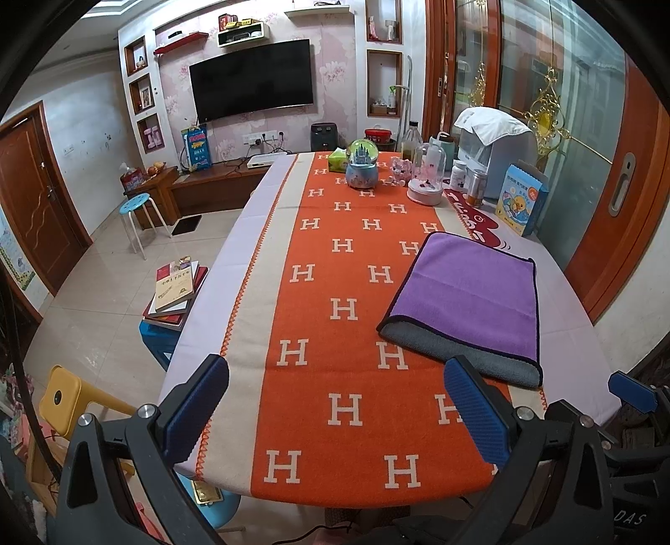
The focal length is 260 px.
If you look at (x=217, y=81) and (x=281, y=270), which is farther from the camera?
(x=217, y=81)

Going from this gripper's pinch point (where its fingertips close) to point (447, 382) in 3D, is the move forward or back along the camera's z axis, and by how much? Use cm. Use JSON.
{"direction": "back", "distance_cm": 2.4}

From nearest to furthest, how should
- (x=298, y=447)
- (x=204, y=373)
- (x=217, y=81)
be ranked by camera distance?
(x=204, y=373) < (x=298, y=447) < (x=217, y=81)

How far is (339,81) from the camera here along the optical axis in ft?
5.565

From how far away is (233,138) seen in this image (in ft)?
6.799

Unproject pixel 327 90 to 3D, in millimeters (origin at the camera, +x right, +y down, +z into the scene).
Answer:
(-47, -1671, 1769)

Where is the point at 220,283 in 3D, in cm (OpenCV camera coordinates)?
(-23.0, -0.1, 49.0)

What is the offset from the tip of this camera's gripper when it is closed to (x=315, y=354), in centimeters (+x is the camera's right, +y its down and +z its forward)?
(-2.7, 7.1, 24.6)

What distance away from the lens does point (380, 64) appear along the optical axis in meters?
1.562

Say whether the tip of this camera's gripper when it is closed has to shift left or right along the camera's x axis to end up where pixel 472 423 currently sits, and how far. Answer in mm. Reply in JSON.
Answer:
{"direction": "right", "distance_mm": 54}

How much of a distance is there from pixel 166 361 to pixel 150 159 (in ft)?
7.870

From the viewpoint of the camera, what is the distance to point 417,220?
0.624 m

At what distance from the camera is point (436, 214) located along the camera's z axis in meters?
0.644

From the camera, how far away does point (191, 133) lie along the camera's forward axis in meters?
1.914

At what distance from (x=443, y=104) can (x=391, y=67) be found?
789mm

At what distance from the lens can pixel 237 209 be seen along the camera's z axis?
7.176 feet

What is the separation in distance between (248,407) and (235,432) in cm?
4.2

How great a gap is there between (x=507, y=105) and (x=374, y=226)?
2.539 ft

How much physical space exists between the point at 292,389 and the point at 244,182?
207.5 centimetres

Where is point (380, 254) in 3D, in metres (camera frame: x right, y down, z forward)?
(0.099, -0.063, 0.533)

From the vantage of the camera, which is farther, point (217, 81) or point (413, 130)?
point (217, 81)

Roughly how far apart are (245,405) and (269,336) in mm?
120

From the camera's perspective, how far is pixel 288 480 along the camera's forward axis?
247mm

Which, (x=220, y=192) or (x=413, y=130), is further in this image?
(x=220, y=192)

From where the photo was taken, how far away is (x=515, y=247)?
21.55 inches

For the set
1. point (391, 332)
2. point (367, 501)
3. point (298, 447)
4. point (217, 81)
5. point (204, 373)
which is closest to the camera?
point (204, 373)

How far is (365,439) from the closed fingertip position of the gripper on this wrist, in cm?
22.9
